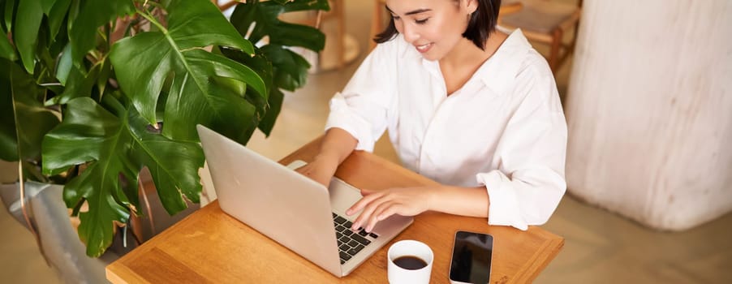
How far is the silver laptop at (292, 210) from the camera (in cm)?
125.0
